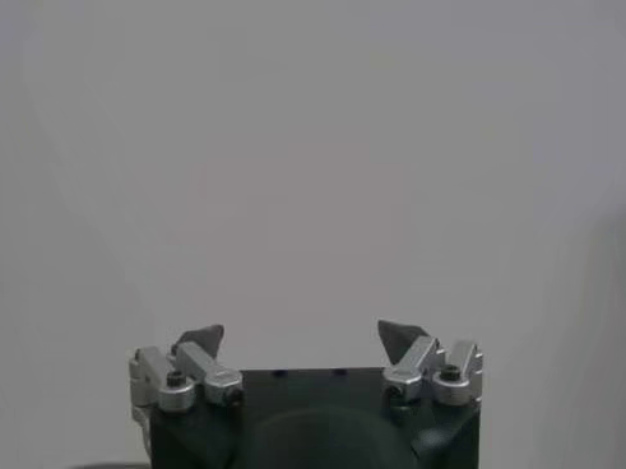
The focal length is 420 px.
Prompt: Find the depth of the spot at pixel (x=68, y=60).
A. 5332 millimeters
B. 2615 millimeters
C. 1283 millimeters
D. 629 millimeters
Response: D

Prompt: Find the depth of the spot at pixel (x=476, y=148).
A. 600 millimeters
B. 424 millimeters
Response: A

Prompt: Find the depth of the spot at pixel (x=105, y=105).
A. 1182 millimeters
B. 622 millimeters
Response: B

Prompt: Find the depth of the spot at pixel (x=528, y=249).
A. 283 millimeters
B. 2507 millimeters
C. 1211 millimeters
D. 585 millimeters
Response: D

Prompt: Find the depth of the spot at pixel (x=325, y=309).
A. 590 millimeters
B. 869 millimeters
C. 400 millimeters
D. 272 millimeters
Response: A

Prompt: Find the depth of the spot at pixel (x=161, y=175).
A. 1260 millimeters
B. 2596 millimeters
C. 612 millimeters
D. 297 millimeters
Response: C

